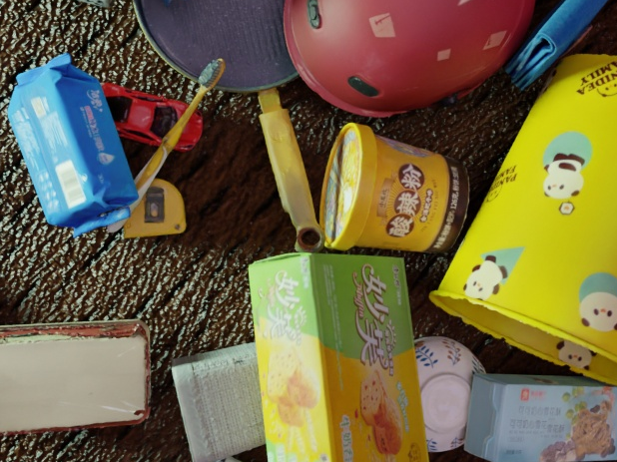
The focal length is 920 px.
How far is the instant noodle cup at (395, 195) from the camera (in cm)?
86.3
